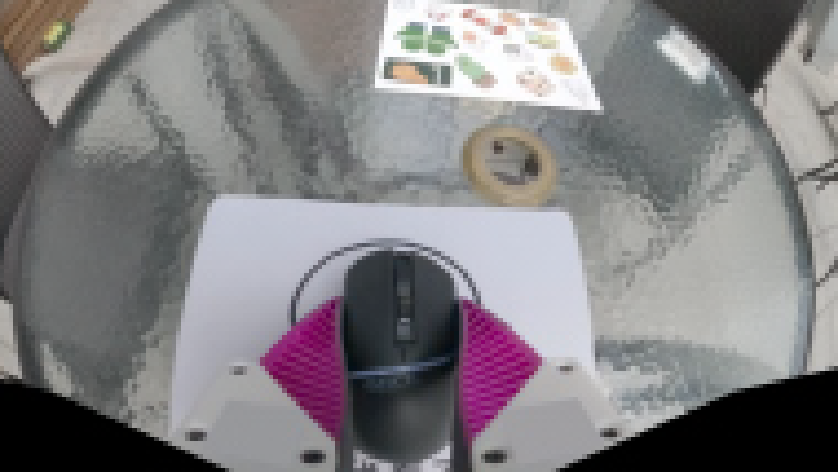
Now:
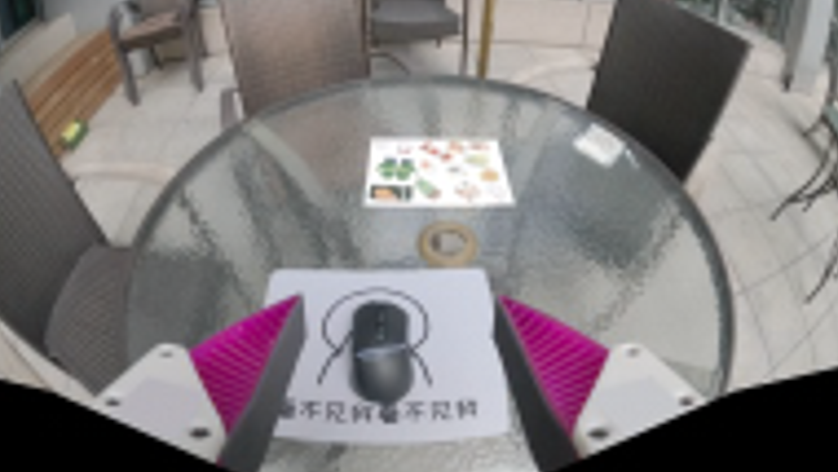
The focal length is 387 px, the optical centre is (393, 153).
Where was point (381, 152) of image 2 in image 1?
[403, 14]
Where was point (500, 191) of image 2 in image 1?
[581, 89]
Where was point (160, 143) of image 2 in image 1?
hidden
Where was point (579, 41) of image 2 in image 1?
out of view
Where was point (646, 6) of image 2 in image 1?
out of view
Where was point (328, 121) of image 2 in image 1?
out of view
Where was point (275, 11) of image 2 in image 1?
out of view
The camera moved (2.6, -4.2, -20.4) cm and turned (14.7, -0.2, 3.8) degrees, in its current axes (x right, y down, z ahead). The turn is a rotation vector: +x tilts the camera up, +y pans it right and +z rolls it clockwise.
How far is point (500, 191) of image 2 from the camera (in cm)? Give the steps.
In image 1: (581, 89)
Lens distortion: too large to triangulate
Estimated depth: about 55.8 cm
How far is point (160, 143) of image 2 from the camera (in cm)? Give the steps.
In image 1: hidden, so can't triangulate
Estimated depth: about 198.3 cm
